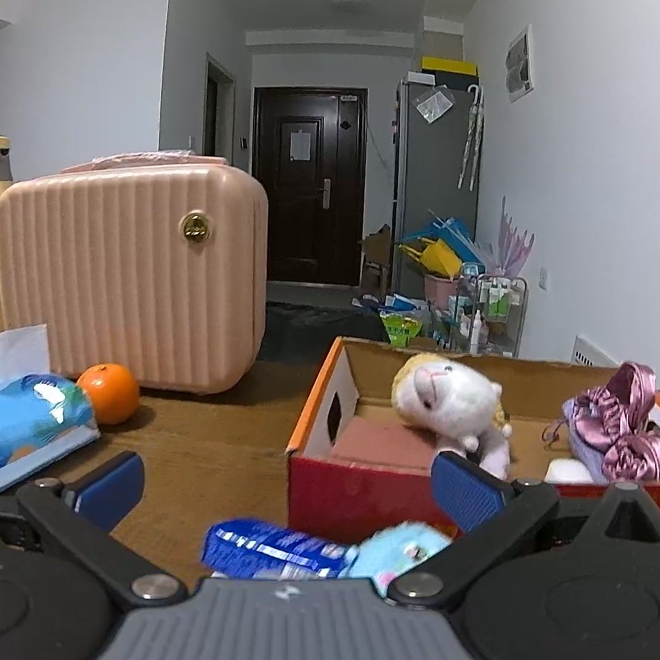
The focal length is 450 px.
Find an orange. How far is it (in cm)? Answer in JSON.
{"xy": [109, 393], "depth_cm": 39.0}
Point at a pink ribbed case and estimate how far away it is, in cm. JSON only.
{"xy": [129, 280], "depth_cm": 42.8}
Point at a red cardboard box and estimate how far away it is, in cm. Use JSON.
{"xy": [352, 491], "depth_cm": 24.7}
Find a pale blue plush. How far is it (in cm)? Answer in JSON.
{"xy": [403, 545], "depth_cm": 20.8}
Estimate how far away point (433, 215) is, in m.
2.80
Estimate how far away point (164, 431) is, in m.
0.41
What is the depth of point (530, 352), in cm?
177.3
